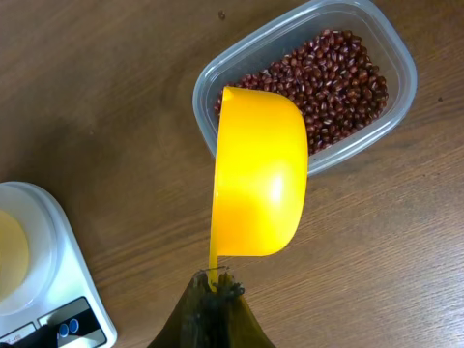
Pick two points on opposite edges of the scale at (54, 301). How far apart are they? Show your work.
True size: about 15.5 cm
Edge pixels: (35, 185), (47, 325)
Size in pixels = sqrt((47 - 35)^2 + (325 - 185)^2) = 141 px
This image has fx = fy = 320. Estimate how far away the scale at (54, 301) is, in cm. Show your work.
Distance from the camera = focal length * true size / size in pixels = 320 * 15.5 / 141 = 35.2 cm
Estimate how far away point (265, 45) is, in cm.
26.1
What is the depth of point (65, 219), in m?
0.352
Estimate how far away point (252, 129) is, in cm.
9.9
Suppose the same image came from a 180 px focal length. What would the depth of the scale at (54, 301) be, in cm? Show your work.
Distance from the camera = focal length * true size / size in pixels = 180 * 15.5 / 141 = 19.8 cm
